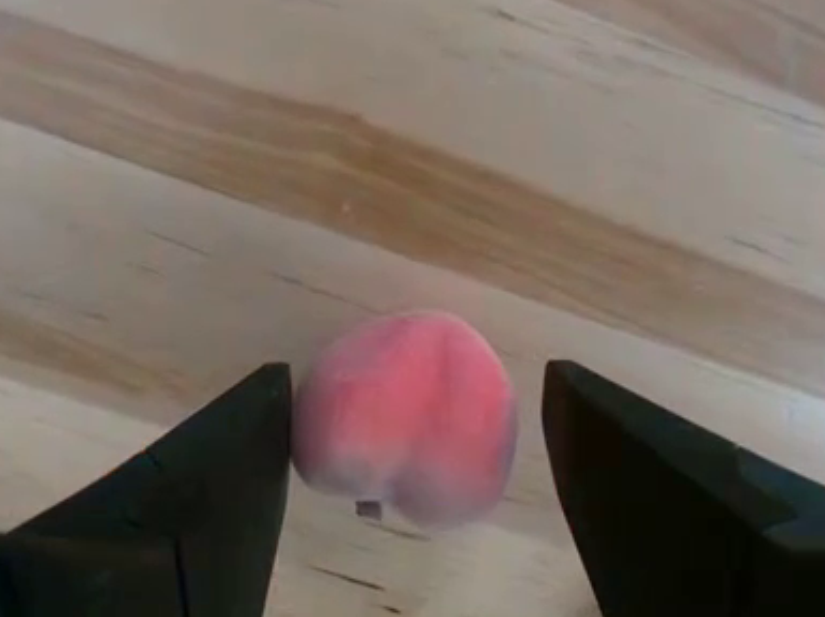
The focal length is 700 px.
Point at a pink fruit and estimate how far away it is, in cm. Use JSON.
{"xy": [406, 423], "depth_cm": 10.2}
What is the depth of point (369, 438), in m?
0.102
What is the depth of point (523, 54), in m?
0.107
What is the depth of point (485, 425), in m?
0.106
